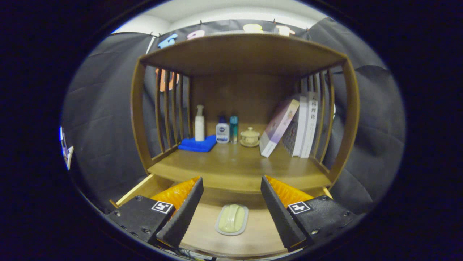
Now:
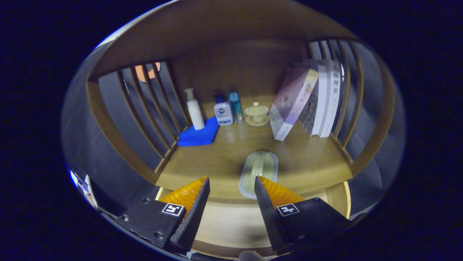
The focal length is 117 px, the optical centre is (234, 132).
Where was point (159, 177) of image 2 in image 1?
[154, 165]
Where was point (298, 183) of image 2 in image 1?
hidden
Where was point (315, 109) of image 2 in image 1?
[296, 133]
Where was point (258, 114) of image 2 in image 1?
[250, 135]
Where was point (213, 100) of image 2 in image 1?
[217, 120]
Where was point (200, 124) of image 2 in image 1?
[201, 136]
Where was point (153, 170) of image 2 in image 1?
[151, 158]
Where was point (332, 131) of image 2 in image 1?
[310, 152]
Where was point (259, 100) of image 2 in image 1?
[253, 126]
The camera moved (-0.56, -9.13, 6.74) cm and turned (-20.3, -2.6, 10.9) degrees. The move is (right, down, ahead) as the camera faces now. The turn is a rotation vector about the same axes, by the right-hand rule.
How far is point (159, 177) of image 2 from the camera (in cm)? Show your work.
In image 1: (154, 165)
Lens distortion: too large to triangulate
Depth ≈ 25.5 cm
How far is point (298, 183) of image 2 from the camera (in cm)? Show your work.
In image 1: hidden, so can't triangulate
Depth ≈ 19.2 cm
